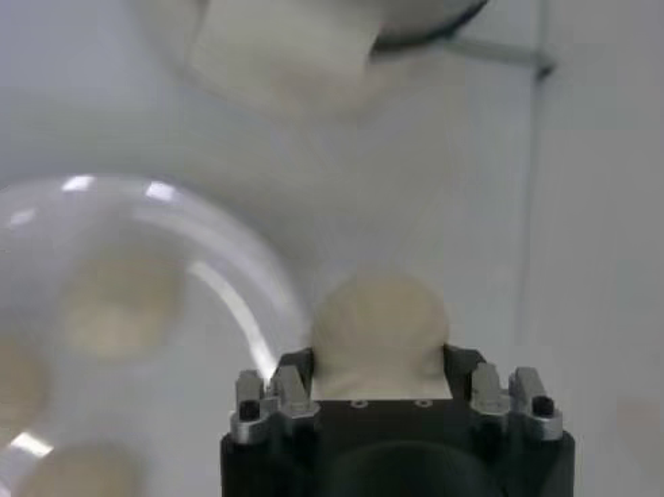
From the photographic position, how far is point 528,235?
1.569ft

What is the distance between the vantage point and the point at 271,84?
0.41 meters

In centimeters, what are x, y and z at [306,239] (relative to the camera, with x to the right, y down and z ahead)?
(-2.3, -0.8, 40.8)

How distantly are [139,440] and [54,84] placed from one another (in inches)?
11.24

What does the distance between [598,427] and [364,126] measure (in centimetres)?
34.6

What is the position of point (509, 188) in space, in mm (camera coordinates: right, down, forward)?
(194, -66, 476)

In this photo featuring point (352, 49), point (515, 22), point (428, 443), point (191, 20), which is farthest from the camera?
point (515, 22)

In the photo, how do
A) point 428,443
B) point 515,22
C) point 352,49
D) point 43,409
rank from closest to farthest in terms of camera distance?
1. point 428,443
2. point 352,49
3. point 43,409
4. point 515,22

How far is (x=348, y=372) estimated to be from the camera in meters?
0.22

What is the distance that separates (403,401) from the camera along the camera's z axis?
159mm

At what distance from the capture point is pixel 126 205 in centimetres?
36.0

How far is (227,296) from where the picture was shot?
37.9 centimetres

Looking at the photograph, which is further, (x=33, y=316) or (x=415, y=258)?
(x=415, y=258)

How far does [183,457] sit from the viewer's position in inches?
14.28

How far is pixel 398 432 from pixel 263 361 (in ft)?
0.84

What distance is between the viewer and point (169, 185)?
374 millimetres

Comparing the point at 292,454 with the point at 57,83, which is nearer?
the point at 292,454

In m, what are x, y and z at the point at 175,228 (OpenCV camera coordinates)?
(-0.126, -0.016, 0.367)

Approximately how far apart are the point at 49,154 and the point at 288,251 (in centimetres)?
19.9

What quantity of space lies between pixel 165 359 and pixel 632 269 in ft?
1.30

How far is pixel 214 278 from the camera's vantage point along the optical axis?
0.38 m

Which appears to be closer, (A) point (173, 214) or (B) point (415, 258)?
(A) point (173, 214)

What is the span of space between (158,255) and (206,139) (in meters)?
0.11
